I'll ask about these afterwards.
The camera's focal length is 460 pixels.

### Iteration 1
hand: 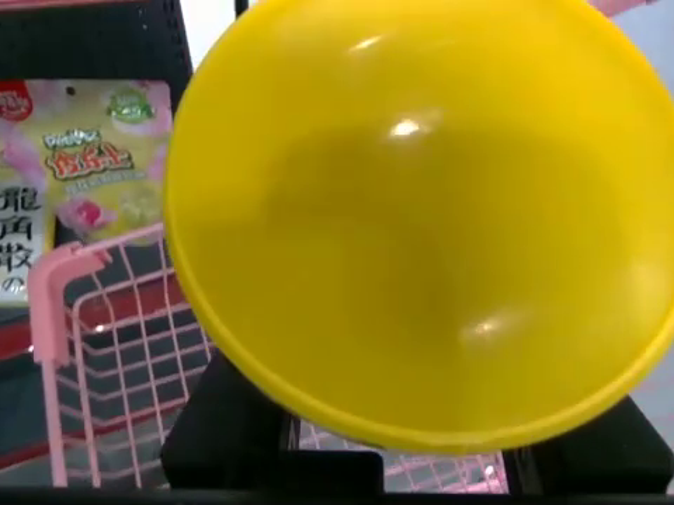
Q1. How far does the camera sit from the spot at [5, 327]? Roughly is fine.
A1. 0.53 meters, roughly.

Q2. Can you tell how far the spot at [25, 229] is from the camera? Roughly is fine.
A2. It's about 0.55 meters away.

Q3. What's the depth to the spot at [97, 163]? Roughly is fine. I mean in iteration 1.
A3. I'd say 0.48 meters.


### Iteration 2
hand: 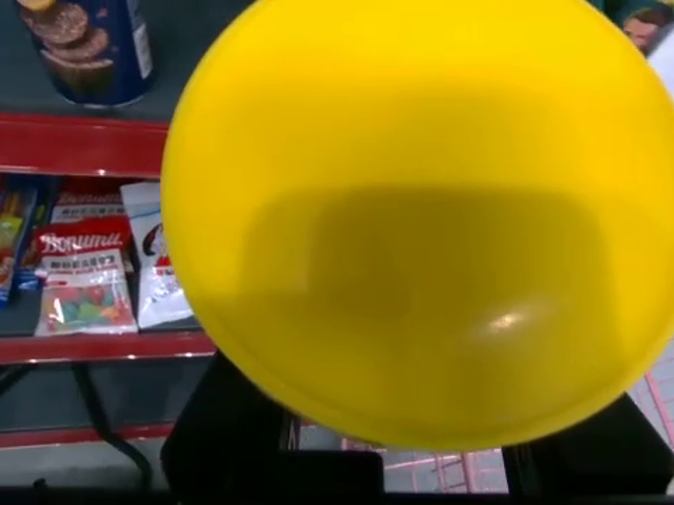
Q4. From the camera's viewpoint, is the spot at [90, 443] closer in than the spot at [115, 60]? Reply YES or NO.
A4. NO

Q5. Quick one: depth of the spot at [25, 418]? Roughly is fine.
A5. Roughly 0.96 meters from the viewpoint.


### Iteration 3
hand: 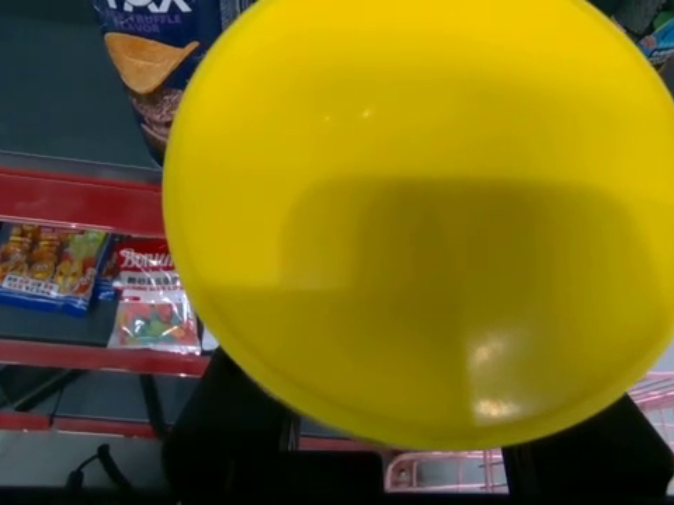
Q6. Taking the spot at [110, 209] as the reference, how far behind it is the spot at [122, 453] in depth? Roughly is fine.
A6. The spot at [122, 453] is farther by 0.70 meters.

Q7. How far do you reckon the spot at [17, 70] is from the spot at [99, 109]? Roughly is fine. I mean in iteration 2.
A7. Around 0.07 meters, point to point.


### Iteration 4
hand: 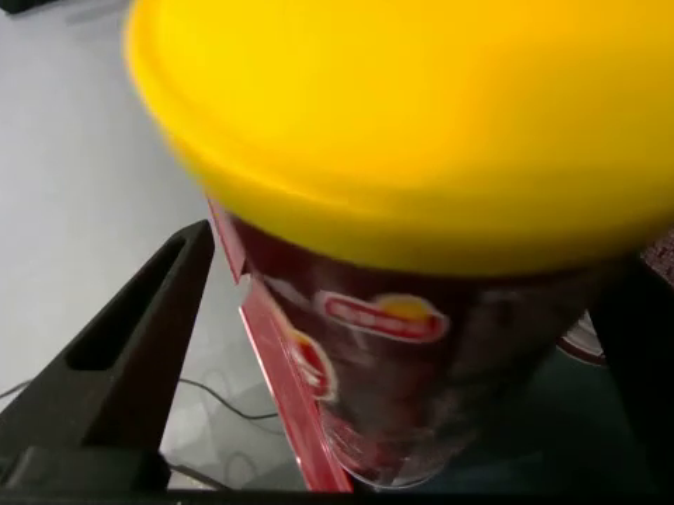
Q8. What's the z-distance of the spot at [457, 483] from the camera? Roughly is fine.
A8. About 0.21 meters.

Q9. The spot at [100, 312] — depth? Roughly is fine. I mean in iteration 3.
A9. Roughly 0.69 meters.

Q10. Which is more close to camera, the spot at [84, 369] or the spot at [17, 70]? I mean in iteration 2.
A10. The spot at [17, 70], it seems.


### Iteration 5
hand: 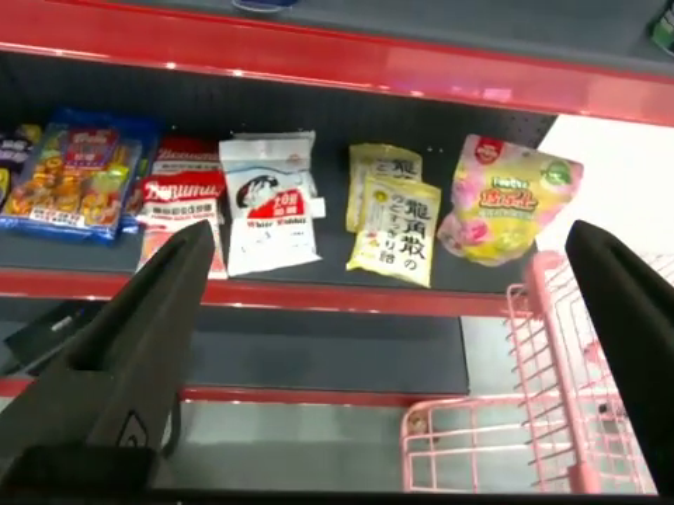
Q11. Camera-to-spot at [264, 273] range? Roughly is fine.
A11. Roughly 0.71 meters from the viewpoint.

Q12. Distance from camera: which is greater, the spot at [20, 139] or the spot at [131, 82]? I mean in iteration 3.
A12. Probably the spot at [20, 139].

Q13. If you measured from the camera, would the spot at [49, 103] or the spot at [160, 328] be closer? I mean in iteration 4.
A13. That would be the spot at [160, 328].


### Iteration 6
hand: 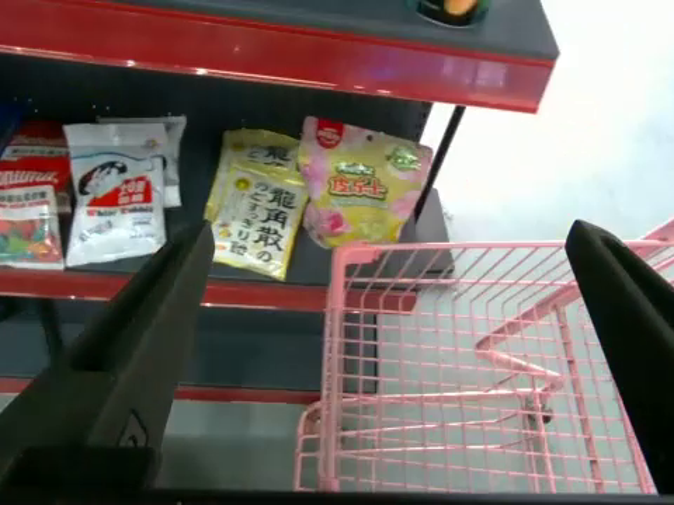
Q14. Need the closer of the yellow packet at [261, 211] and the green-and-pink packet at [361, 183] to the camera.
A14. The green-and-pink packet, it seems.

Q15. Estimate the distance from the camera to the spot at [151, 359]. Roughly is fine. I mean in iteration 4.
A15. I'd estimate 0.09 meters.

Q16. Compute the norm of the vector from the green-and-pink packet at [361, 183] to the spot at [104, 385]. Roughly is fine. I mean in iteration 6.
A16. Best guess: 0.57 meters.

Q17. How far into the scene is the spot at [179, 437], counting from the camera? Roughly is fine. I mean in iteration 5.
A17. Close to 1.03 meters.

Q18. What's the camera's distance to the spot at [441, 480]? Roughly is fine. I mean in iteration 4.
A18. It's roughly 0.21 meters from the lens.

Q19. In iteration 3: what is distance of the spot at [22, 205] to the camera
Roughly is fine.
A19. 0.32 meters, roughly.

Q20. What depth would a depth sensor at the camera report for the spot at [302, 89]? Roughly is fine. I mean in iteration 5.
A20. 0.76 meters or so.

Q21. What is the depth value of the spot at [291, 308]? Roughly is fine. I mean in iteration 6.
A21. Somewhere near 0.72 meters.

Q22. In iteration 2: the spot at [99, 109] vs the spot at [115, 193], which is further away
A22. The spot at [115, 193] is further away.

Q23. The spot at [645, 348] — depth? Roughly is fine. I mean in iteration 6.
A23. It's about 0.09 meters away.

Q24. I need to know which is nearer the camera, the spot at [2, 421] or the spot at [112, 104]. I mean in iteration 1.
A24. Looks like the spot at [112, 104].

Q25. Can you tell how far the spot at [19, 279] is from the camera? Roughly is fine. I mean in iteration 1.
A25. 0.53 meters.

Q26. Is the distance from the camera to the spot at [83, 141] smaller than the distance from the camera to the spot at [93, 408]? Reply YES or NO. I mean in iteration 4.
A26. NO

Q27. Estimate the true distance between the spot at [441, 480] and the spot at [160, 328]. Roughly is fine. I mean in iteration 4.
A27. My estimate is 0.17 meters.

